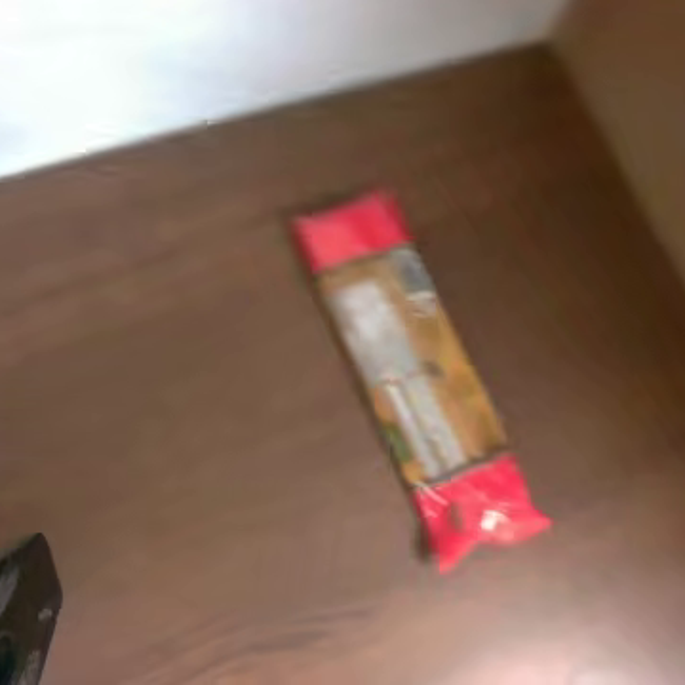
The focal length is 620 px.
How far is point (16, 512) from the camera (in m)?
0.429
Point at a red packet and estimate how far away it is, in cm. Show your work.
Position in the image: (419, 404)
Endpoints: (346, 203), (489, 543)
Size in the image = √((489 - 346)² + (543 - 203)²) = 369 px
Real size ≈ 28.9 cm
Depth = focal length · real size / size in the image = 620 · 28.9 / 369 = 48.6 cm
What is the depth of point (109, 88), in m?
0.452
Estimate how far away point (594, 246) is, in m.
0.566
